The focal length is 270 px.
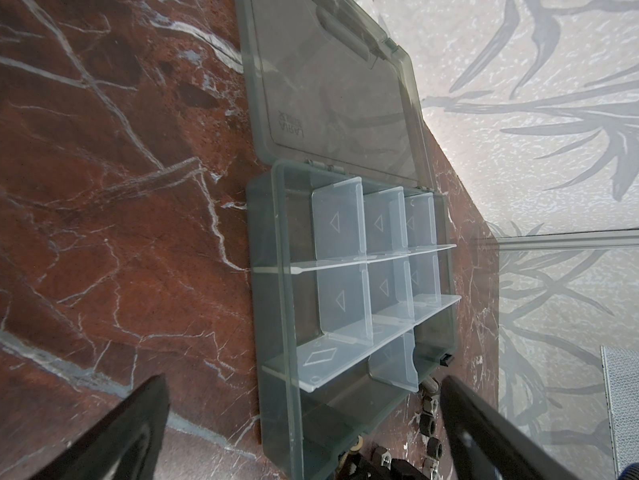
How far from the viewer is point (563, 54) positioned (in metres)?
0.383

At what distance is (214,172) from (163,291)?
8.1 centimetres

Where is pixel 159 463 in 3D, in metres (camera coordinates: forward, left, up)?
(0.150, 0.092, -0.120)

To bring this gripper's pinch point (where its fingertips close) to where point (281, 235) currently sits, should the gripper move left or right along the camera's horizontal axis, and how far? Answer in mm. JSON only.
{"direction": "left", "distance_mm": 19}

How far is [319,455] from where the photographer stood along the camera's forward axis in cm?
18.8

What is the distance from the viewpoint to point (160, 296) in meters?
0.156

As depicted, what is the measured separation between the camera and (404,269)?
0.268 metres

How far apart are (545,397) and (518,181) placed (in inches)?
20.62

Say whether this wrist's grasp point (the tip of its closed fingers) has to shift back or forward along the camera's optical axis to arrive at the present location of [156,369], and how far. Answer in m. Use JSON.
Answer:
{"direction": "forward", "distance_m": 0.058}

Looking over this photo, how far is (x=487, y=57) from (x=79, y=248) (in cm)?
52.2

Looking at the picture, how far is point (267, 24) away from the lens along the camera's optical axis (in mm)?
227

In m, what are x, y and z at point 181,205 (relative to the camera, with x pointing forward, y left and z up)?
(0.168, 0.089, 0.020)

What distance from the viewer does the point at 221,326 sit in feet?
0.599

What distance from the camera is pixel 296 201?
238 mm

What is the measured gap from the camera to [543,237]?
32.26 inches

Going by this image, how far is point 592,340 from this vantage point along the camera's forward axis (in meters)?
0.701

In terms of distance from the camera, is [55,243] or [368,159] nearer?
[55,243]

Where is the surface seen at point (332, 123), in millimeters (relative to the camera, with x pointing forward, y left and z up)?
(284, -12, 114)

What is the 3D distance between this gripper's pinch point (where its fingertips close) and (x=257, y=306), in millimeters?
102

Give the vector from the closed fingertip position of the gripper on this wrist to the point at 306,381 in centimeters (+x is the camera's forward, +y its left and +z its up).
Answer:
(6.9, 0.3, -2.9)

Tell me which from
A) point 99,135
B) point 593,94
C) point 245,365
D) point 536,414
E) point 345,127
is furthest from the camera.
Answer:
point 536,414

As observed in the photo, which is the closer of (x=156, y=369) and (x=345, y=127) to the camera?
(x=156, y=369)

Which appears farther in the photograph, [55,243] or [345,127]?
[345,127]

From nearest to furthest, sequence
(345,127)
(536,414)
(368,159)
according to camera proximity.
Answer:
1. (345,127)
2. (368,159)
3. (536,414)

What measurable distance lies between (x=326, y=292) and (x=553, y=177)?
636 millimetres

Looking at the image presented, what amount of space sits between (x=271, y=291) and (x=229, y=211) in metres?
0.064

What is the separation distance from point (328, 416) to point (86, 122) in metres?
0.253
